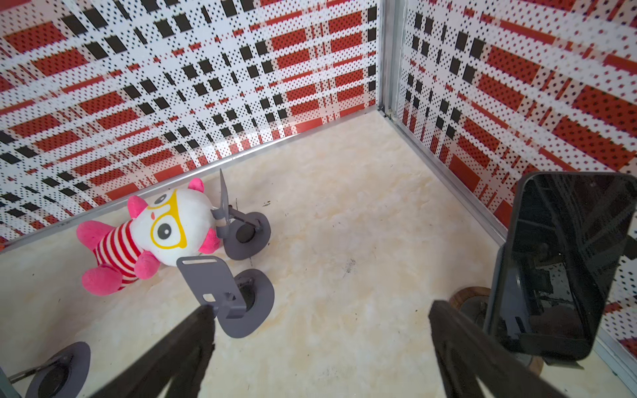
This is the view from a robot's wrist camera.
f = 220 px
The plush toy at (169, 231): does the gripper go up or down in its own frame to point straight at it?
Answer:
down
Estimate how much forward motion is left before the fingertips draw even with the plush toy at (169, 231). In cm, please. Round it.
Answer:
21
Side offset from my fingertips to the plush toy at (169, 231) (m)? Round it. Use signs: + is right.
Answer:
-0.22
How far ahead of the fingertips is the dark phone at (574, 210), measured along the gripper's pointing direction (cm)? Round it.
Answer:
7
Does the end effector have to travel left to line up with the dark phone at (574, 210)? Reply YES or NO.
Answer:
NO
